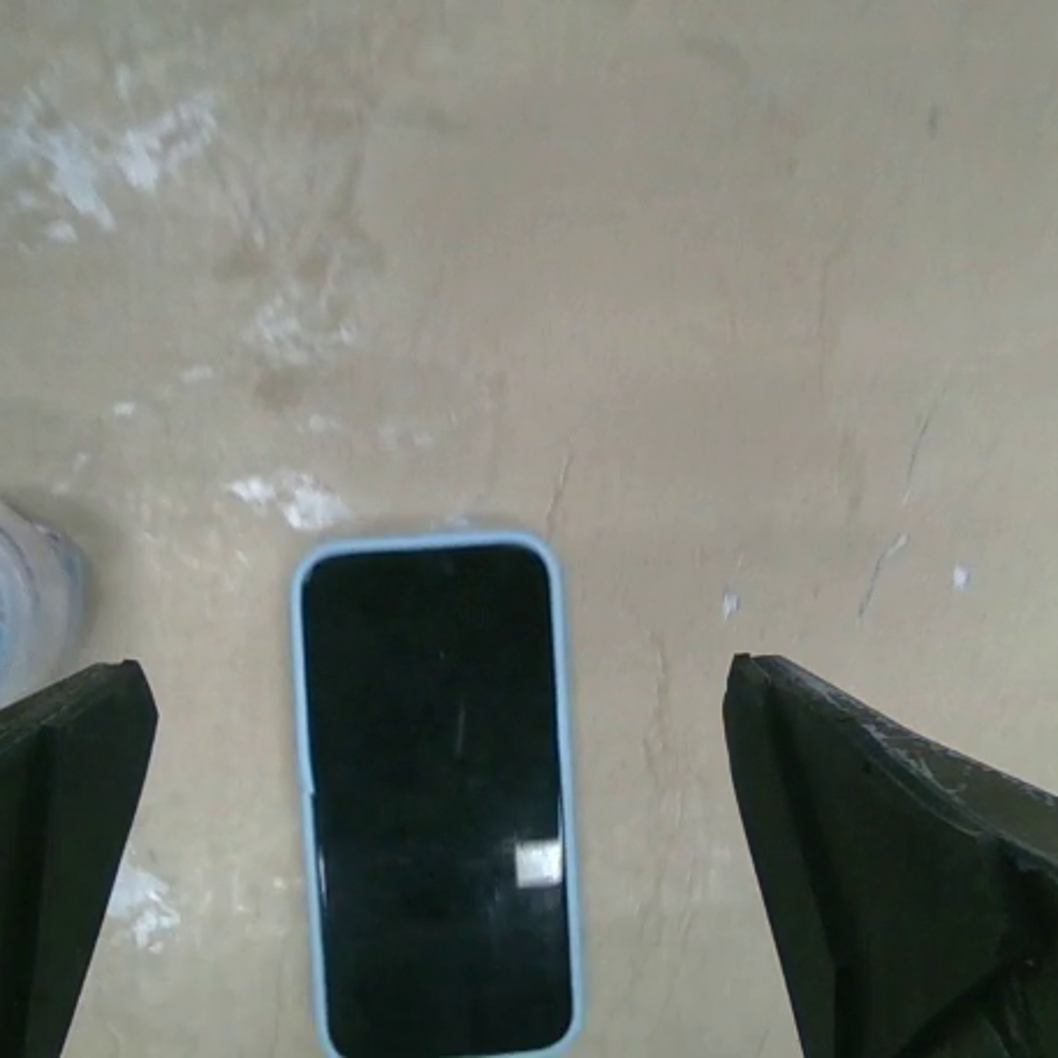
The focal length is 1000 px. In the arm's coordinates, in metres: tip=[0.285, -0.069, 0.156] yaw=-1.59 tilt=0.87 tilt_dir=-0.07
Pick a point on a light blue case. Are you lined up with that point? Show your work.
Light blue case: pixel (459, 538)
Going straight down, the gripper lands at: (433, 618)
Error right in the picture ≈ 0.007 m
Error up in the picture ≈ 0.022 m
Picture right, in the arm's axes = (cos(yaw), sin(yaw)) = (cos(-1.59), sin(-1.59)) = (-0.019, -1.000)
Picture up, in the arm's axes = (-sin(yaw), cos(yaw)) = (1.000, -0.019)
Move = error right · picture right + error up · picture up = 0.007 · (-0.019, -1.000) + 0.022 · (1.000, -0.019) = (0.022, -0.007) m
Goal = tip + move = (0.285, -0.069) + (0.022, -0.007) = (0.307, -0.076) m
Distance to move = √(0.022² + (-0.007)²) = 0.023 m
Lined up (within 0.02 m)? 0.023 ≥ 0.02, so no
